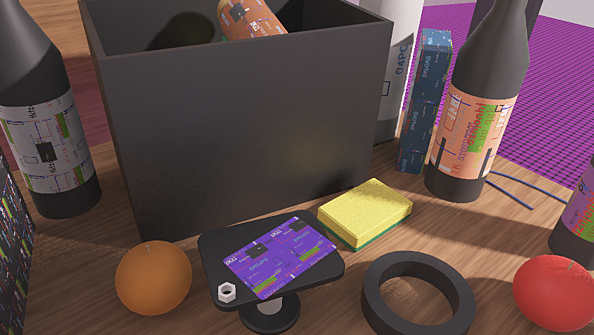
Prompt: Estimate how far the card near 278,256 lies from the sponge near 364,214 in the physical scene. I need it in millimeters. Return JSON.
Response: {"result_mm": 166}

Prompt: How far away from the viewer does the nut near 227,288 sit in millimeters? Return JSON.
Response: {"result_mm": 328}

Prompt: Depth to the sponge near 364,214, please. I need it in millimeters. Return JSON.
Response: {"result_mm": 495}

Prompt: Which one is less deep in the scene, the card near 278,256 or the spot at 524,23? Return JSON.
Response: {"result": "card near 278,256"}

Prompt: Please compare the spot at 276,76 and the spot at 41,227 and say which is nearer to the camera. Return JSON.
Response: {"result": "spot at 276,76"}

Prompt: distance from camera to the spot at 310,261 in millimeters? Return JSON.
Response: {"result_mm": 356}

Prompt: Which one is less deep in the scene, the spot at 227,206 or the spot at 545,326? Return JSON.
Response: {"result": "spot at 545,326"}

